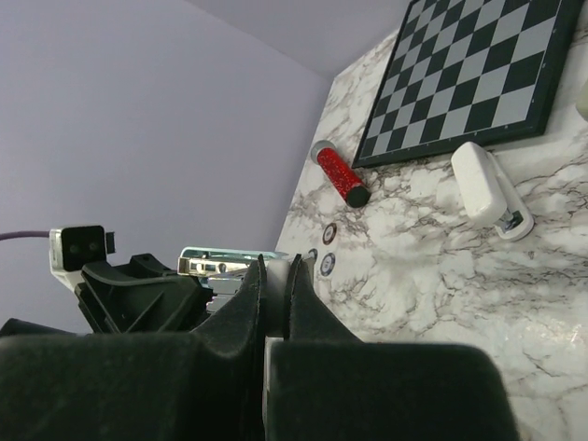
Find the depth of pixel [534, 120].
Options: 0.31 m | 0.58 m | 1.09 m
0.31 m
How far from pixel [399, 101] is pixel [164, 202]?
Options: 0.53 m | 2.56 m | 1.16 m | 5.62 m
0.53 m
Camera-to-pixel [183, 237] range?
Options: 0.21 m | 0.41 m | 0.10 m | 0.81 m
0.81 m
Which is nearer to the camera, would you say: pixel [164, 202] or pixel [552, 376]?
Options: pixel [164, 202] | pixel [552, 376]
pixel [552, 376]
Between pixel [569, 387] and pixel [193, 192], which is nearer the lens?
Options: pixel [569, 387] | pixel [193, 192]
pixel [569, 387]
